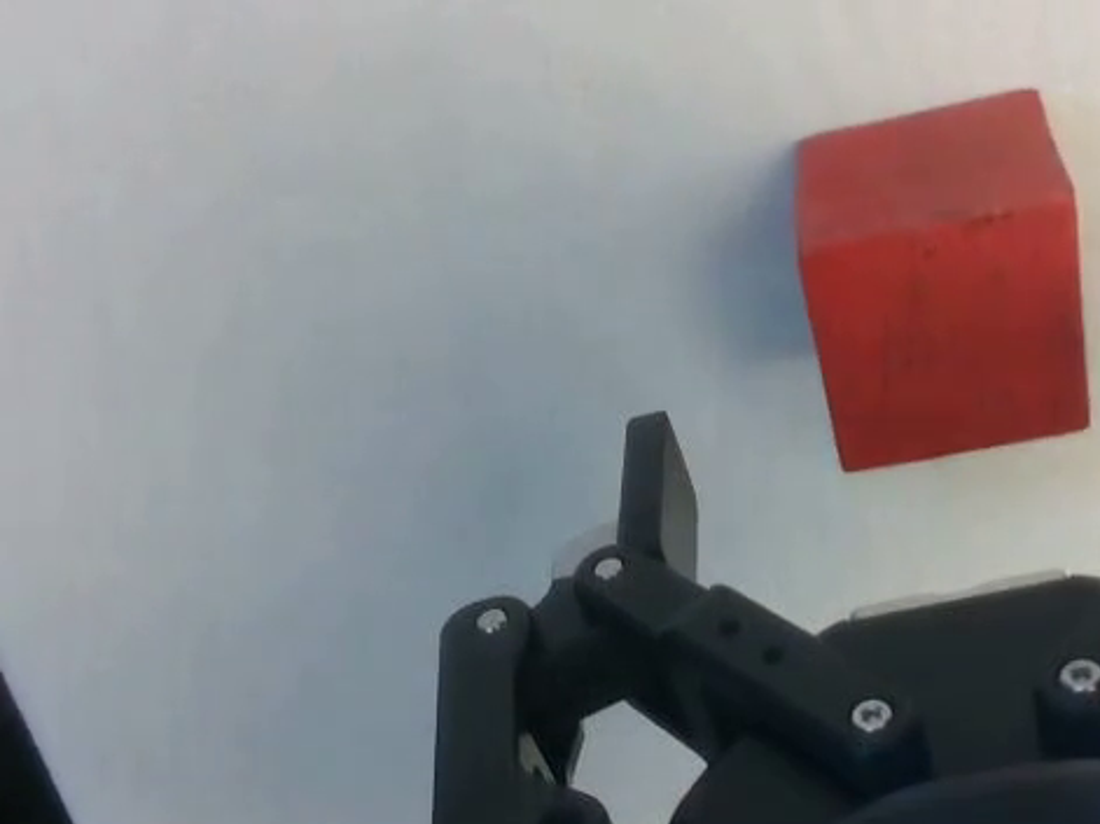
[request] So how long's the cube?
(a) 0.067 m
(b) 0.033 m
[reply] a
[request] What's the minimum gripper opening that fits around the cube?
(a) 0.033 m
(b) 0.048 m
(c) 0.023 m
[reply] b
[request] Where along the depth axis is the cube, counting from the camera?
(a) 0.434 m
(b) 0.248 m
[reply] b
